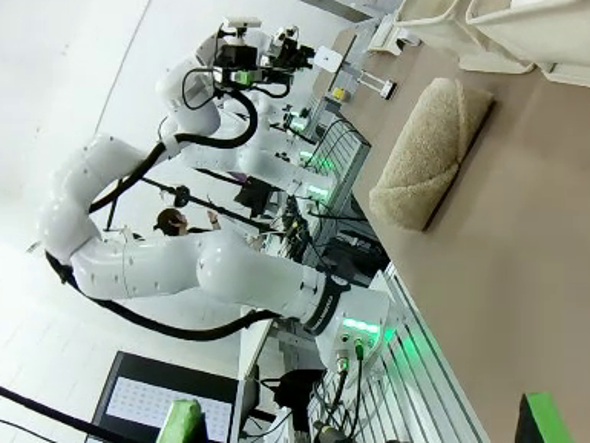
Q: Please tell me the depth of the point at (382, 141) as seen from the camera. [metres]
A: approx. 1.167 metres
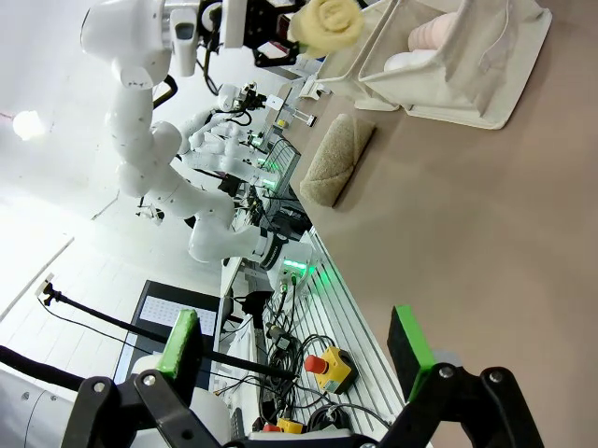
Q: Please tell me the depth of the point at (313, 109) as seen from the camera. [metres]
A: approx. 2.271 metres
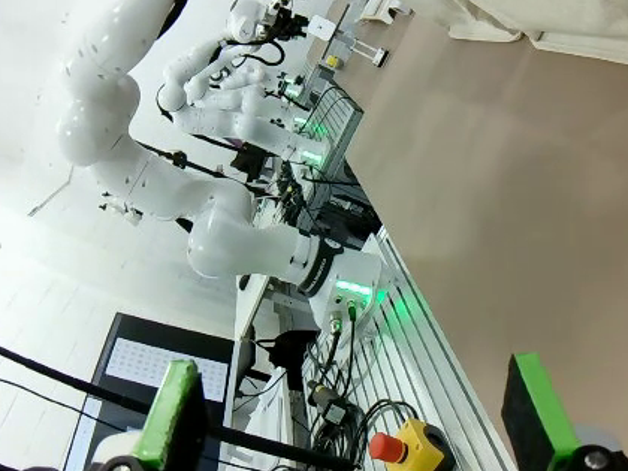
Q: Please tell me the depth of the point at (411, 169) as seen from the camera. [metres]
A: approx. 0.814 metres
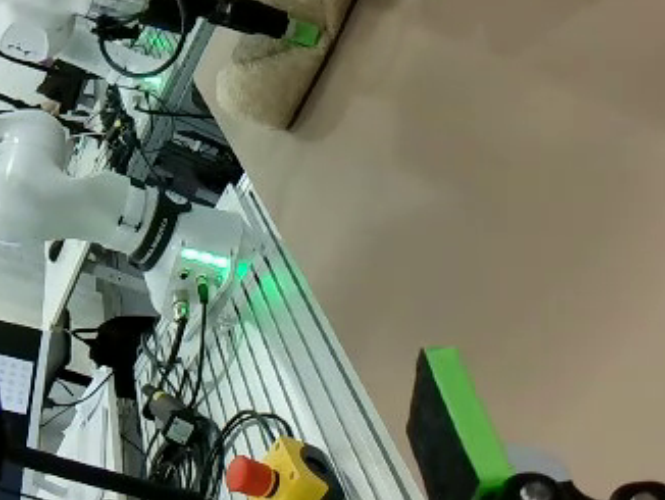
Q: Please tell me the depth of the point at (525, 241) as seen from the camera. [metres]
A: approx. 0.420 metres
